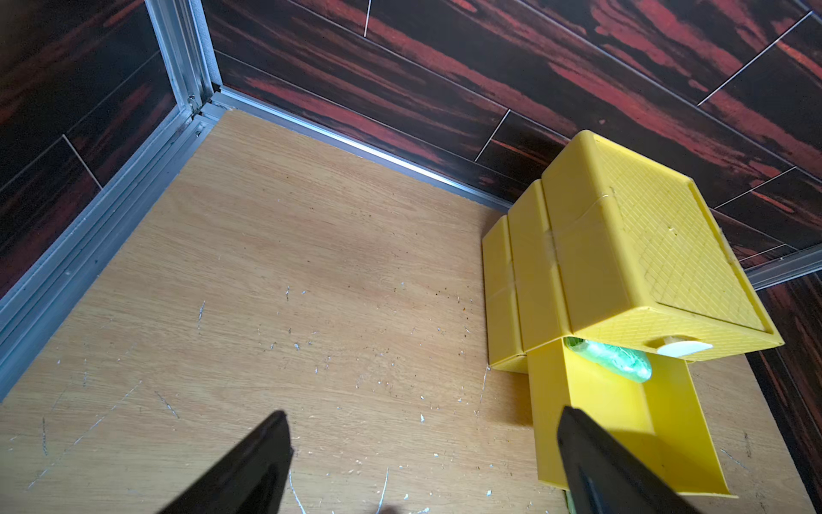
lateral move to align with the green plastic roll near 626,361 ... 23.8 cm to the right
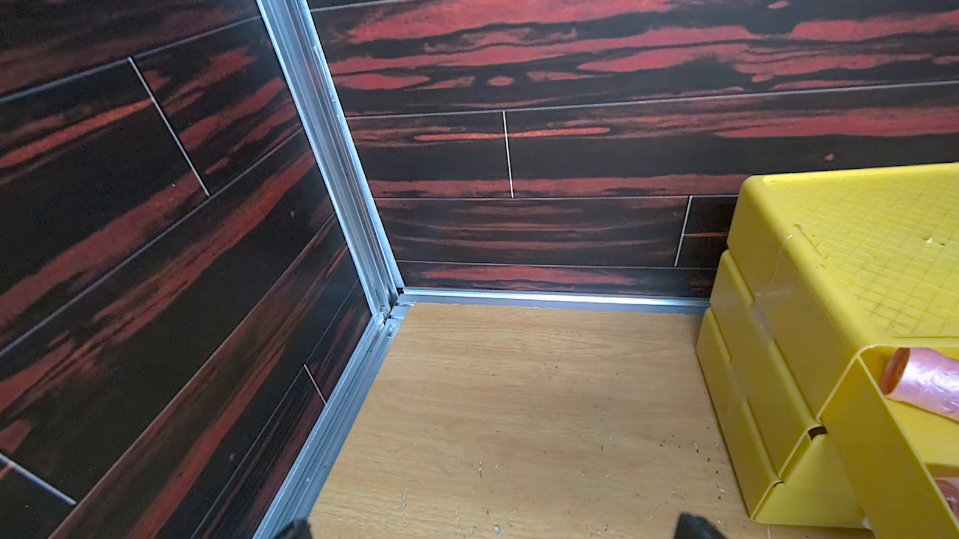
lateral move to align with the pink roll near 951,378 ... 27.7 cm to the right
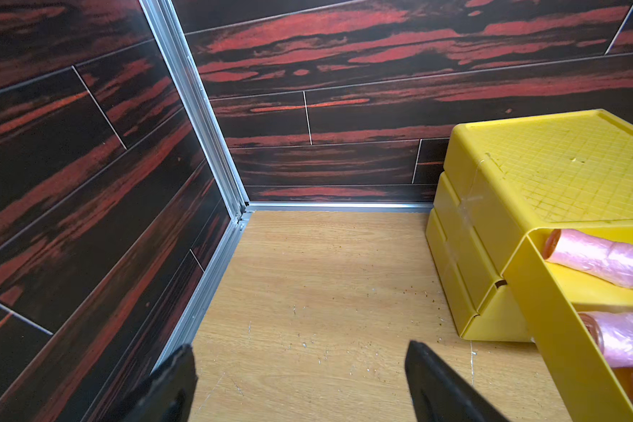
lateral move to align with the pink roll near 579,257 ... 26.8 cm to the right
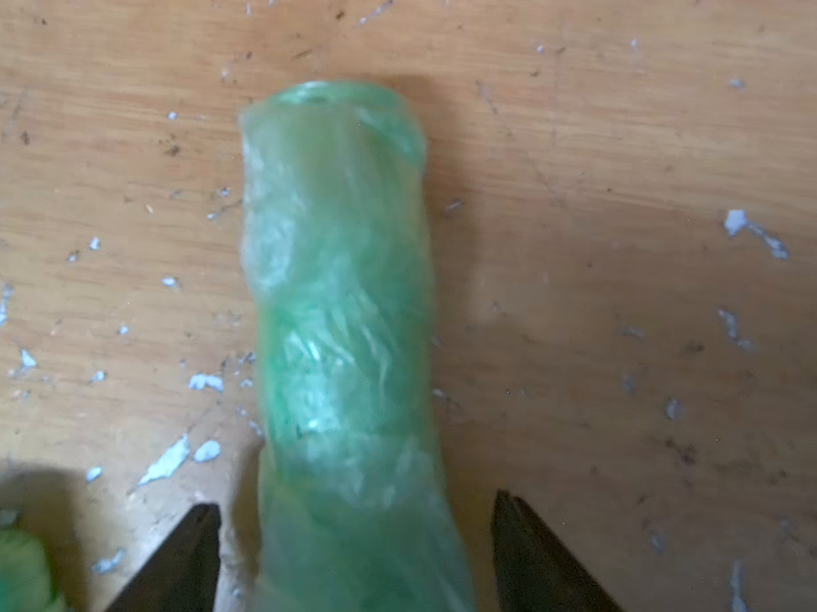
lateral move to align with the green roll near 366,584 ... 0.3 cm to the right
